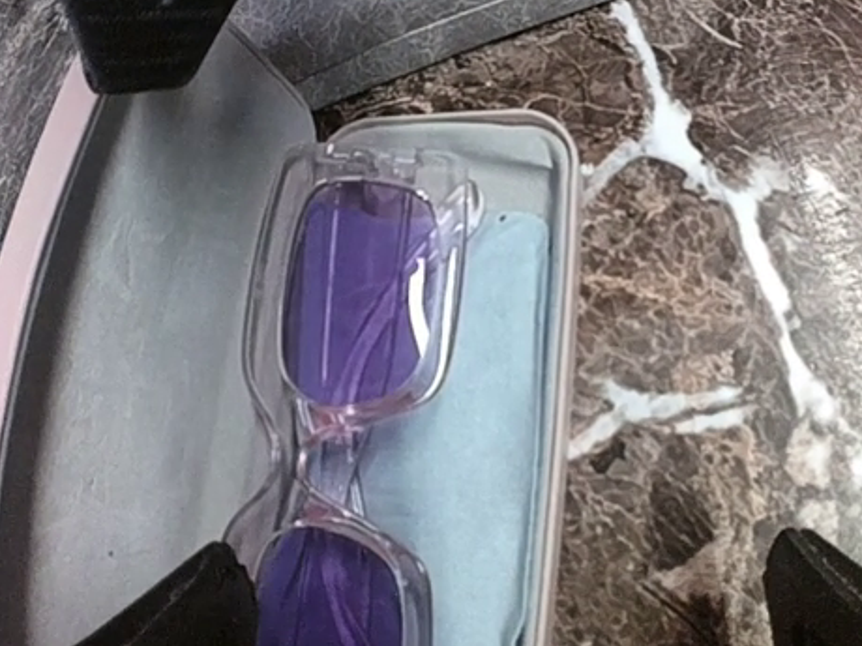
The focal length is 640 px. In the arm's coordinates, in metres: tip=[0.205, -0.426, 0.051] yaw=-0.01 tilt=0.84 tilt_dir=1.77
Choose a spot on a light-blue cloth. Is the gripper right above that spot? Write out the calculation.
Light-blue cloth: pixel (452, 470)
Going straight down, the gripper lands at: (543, 563)
Gap right in the image ~ -0.020 m
Gap up in the image ~ 0.020 m
Image right, in the arm's axes = (cos(yaw), sin(yaw)) = (cos(-0.01), sin(-0.01)) = (1.000, -0.010)
Image up, in the arm's axes = (-sin(yaw), cos(yaw)) = (0.010, 1.000)
Move = gap right * image right + gap up * image up = -0.020 * (1.000, -0.010) + 0.020 * (0.010, 1.000) = (-0.020, 0.020) m
Target = tip + move = (0.205, -0.426) + (-0.020, 0.020) = (0.185, -0.406) m
Length of the move = sqrt((-0.020)**2 + 0.020**2) = 0.028 m
Lined up (within 0.02 m)? 0.028 >= 0.02, so no
